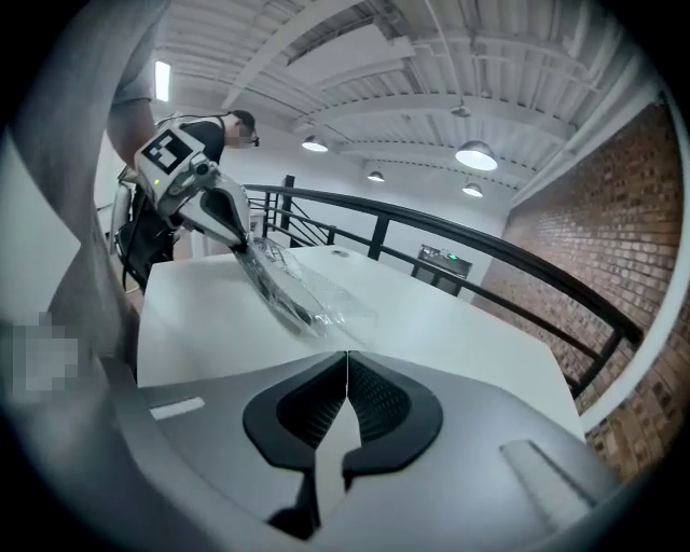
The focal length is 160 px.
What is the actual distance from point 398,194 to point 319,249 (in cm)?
587.3

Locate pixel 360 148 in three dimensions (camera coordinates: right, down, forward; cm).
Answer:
(39.5, -377.6, 429.6)

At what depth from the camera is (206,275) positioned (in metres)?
0.25

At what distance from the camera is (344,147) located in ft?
15.04

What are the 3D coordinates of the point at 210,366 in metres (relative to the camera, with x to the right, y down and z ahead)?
(-0.136, 0.095, 0.119)

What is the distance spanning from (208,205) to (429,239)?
19.680 ft

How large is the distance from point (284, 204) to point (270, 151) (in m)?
1.82

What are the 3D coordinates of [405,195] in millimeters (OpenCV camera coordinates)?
(2055, -2664, 5270)

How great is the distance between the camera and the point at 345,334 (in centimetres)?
21.3

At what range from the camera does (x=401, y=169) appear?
5093mm

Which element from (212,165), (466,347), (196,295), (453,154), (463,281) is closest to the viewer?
(212,165)

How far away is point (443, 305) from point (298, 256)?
40.8 centimetres

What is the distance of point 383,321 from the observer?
0.26 m

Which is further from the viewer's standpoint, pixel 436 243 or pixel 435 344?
pixel 436 243

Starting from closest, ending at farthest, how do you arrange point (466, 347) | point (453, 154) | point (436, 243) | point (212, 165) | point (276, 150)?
1. point (212, 165)
2. point (466, 347)
3. point (453, 154)
4. point (276, 150)
5. point (436, 243)

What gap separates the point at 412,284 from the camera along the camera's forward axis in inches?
17.38

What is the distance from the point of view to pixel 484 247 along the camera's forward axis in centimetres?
55.6

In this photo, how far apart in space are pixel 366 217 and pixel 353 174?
1852mm

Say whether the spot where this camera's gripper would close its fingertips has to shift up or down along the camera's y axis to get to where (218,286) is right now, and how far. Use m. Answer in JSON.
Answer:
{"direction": "up", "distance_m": 0.027}

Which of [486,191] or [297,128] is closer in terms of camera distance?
[297,128]

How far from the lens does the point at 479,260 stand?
445.9 centimetres

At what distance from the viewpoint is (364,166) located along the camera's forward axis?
5.84 meters

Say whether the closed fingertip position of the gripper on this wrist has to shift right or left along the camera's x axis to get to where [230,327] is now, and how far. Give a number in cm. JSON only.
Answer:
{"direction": "left", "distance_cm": 13.9}

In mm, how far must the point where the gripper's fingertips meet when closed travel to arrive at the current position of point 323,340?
98

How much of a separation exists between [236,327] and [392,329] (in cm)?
22.4

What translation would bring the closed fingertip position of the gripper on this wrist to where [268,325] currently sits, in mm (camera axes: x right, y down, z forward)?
(-96, 18, 87)

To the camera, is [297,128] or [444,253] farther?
[444,253]
